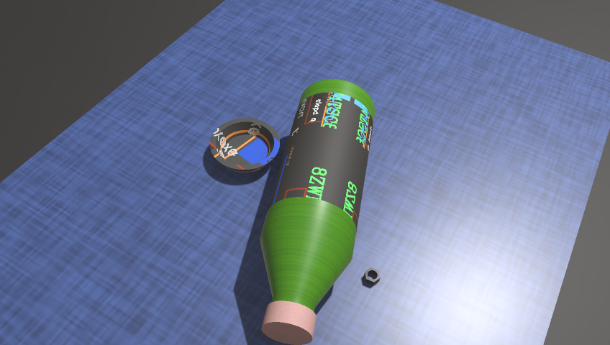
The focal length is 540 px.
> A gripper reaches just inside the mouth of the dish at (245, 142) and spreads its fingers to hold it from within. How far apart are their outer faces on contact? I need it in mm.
46
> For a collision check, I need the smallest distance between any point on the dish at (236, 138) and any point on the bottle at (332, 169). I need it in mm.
12
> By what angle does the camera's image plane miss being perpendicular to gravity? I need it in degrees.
39
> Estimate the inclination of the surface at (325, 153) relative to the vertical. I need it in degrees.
88
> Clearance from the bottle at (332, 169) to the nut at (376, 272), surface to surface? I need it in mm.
18
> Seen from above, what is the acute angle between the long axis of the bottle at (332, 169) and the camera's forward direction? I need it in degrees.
8
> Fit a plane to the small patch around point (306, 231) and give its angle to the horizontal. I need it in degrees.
25
